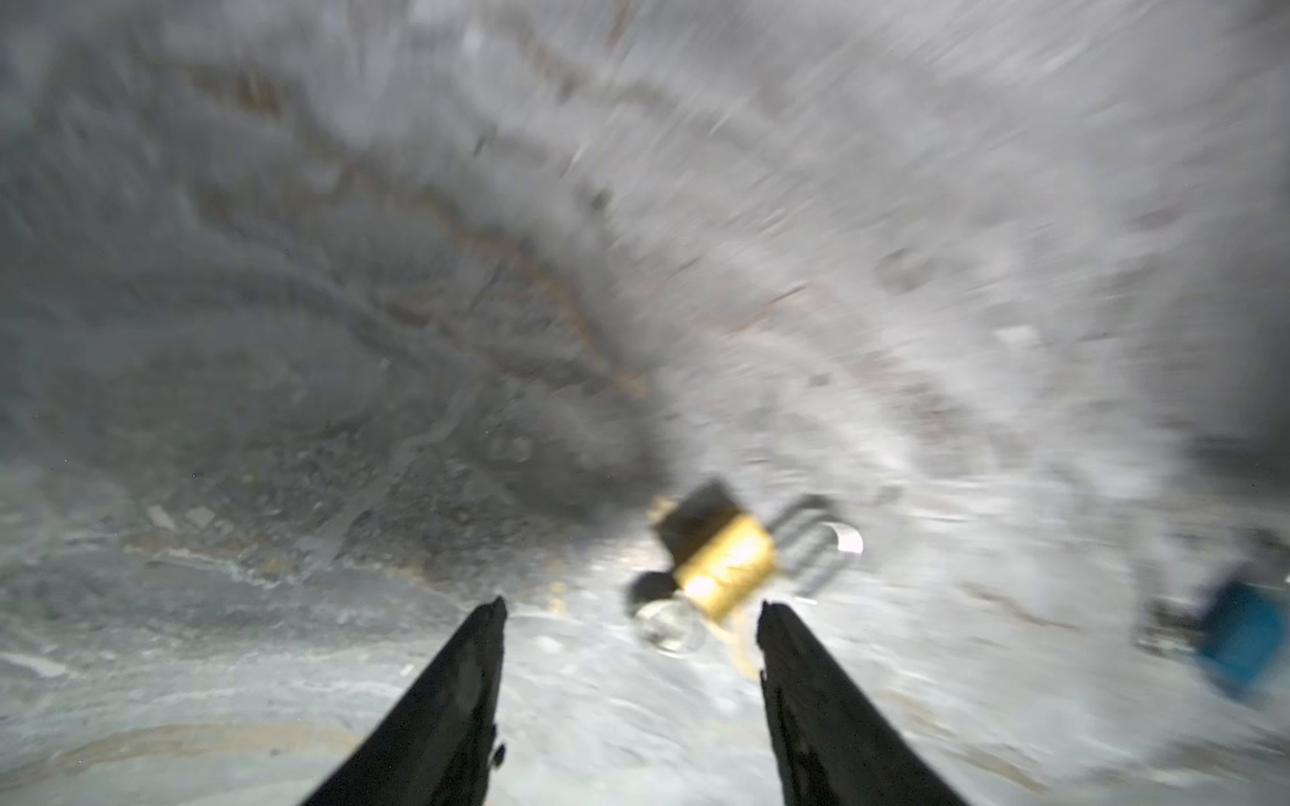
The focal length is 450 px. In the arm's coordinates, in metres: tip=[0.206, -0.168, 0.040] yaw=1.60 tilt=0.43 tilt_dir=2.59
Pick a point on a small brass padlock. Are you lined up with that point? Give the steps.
Small brass padlock: pixel (719, 558)
Spot straight below the gripper: (602, 566)
Gap right in the image: about 0.029 m
Gap up in the image: about 0.003 m
Image right, in the arm's axes = (cos(yaw), sin(yaw)) = (cos(1.60), sin(1.60)) = (-0.029, 1.000)
Image up, in the arm's axes = (-sin(yaw), cos(yaw)) = (-1.000, -0.029)
Move = gap right * image right + gap up * image up = 0.029 * (-0.029, 1.000) + 0.003 * (-1.000, -0.029) = (-0.004, 0.029) m
Target = tip + move = (0.206, -0.168) + (-0.004, 0.029) = (0.202, -0.139) m
Distance to move = sqrt((-0.004)^2 + 0.029^2) = 0.029 m
Lined up (within 0.02 m)? 0.029 >= 0.02, so no
